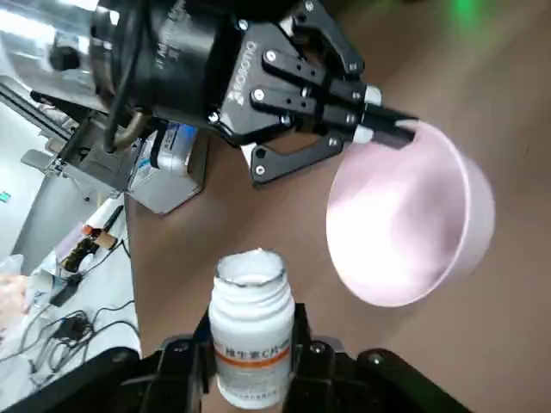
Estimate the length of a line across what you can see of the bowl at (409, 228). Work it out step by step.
True size ≈ 10.8 cm
Edge pixels: (329, 250), (482, 173)
Size in pixels = sqrt((482 - 329)^2 + (250 - 173)^2) = 171 px
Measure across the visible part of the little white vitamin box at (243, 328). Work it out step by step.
True size ≈ 3.1 cm
Edge pixels: (210, 328), (293, 328)
Size in pixels = 293 - 210 = 83 px
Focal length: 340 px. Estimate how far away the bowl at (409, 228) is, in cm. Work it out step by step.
Depth = focal length * true size / size in pixels = 340 * 10.8 / 171 = 21.5 cm
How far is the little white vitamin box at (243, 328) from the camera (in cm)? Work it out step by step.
Depth = focal length * true size / size in pixels = 340 * 3.1 / 83 = 12.7 cm
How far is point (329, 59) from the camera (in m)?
0.206
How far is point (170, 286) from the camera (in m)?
0.697
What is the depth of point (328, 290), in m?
0.457
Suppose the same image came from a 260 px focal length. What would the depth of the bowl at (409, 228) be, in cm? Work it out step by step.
Depth = focal length * true size / size in pixels = 260 * 10.8 / 171 = 16.4 cm
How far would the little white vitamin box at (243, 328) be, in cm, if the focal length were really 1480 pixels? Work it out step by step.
Depth = focal length * true size / size in pixels = 1480 * 3.1 / 83 = 55.3 cm
